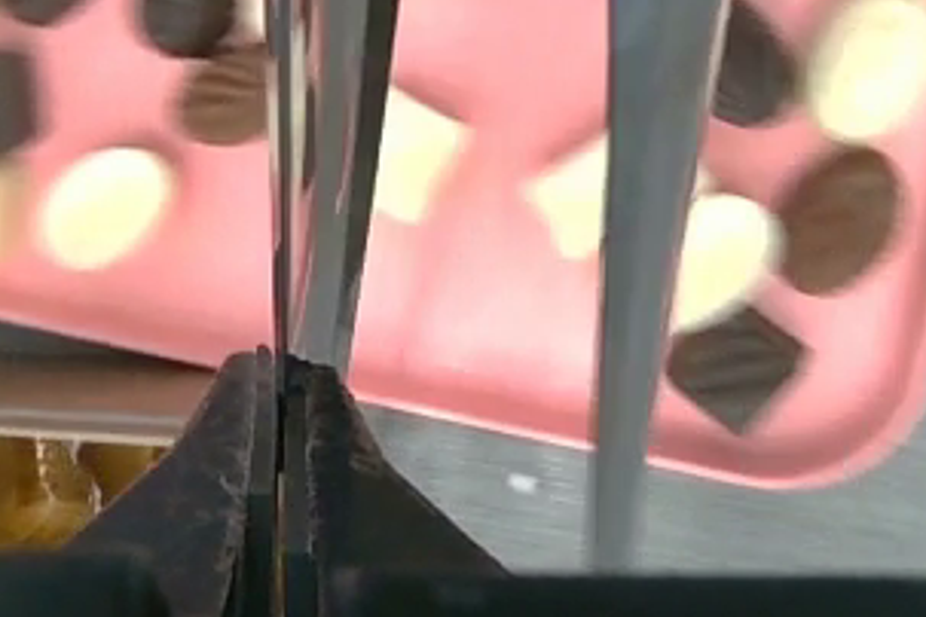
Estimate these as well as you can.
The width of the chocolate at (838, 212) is 0.034 m.
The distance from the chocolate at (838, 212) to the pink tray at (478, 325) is 0.089 m.
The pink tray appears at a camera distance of 0.303 m.
